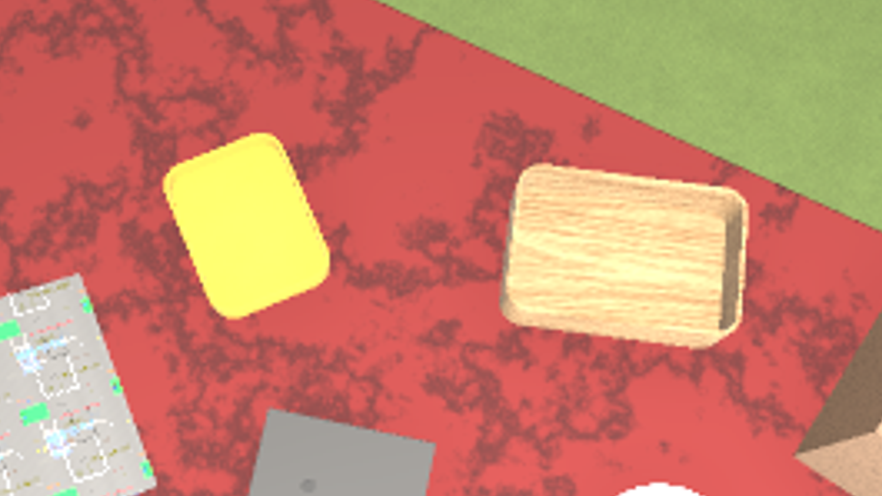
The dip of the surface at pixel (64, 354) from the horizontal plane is 13°.
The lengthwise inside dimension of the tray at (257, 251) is 9 centimetres.
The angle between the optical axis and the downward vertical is 16°.
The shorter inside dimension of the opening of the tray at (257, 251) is 7 centimetres.
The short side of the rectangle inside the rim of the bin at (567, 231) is 8 centimetres.
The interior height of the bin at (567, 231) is 4 centimetres.
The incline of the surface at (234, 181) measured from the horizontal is 0°.
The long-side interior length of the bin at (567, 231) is 13 centimetres.
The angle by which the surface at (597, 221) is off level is 0°.
